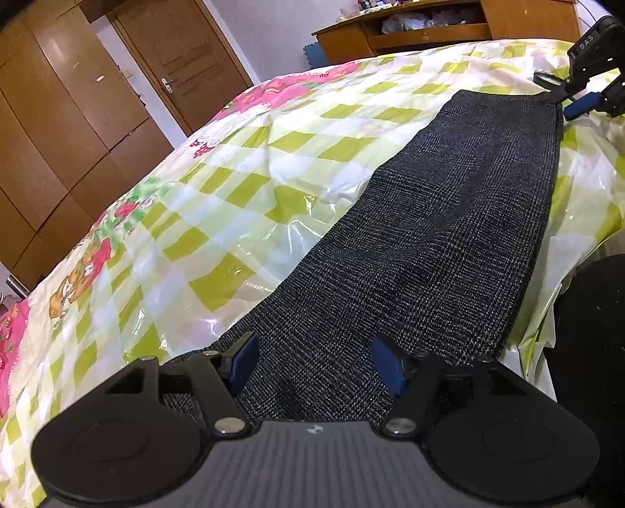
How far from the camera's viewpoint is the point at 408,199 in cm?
21.4

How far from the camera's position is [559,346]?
0.11 metres

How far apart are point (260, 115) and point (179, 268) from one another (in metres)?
0.39

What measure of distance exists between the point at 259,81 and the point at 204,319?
3172 millimetres

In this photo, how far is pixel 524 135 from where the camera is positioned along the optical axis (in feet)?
0.68

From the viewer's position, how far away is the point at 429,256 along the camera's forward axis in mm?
169

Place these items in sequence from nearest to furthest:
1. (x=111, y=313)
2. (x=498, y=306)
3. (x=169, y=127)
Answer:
(x=498, y=306), (x=111, y=313), (x=169, y=127)

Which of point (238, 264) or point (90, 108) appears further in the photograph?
point (90, 108)

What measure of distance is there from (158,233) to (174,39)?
2812 millimetres

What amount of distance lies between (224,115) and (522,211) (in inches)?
45.47

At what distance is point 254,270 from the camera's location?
0.831ft

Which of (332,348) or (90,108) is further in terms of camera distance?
(90,108)

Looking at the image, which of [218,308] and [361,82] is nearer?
[218,308]

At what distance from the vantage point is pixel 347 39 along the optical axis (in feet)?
3.73

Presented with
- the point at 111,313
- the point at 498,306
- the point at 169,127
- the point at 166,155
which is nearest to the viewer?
the point at 498,306

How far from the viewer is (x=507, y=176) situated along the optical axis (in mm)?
182

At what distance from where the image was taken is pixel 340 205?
0.26 metres

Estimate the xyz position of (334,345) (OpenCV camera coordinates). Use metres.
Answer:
(0.011, 0.043, 0.166)

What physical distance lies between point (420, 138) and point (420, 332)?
22.3cm

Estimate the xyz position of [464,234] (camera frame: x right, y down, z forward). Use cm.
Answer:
(9.4, -2.3, 16.7)

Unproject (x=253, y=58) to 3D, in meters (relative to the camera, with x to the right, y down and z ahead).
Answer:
(-0.633, -2.164, 2.349)

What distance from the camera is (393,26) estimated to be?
36.52 inches

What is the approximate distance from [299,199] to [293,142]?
146mm
